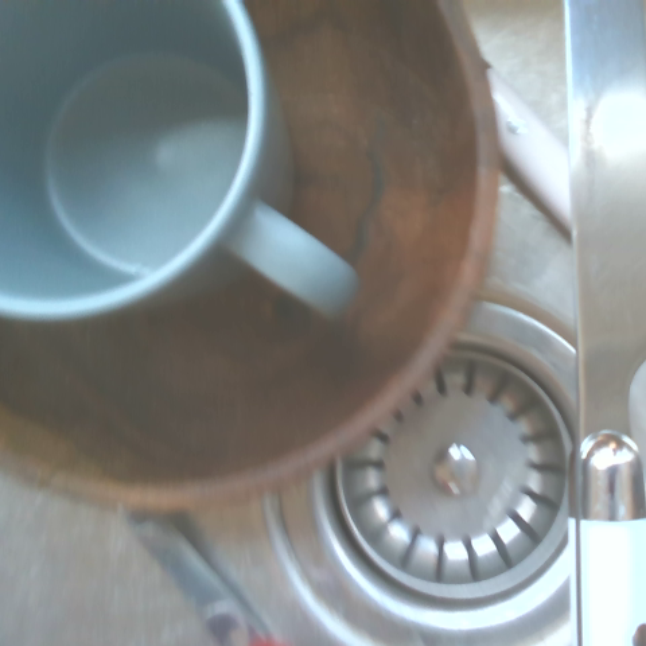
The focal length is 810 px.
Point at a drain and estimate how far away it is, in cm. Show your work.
Location: (452, 494)
Edges: (382, 570), (554, 405)
Size in the image = √((554 - 382)² + (570 - 405)²) = 238 px
Actual size ≈ 7.6 cm
Distance = focal length × actual size / size in the image = 810 × 7.6 / 238 = 25.9 cm
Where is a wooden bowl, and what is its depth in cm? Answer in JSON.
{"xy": [210, 397], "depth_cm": 24.6}
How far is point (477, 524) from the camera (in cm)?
26.5
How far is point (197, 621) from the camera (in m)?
0.255
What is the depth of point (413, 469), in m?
0.265
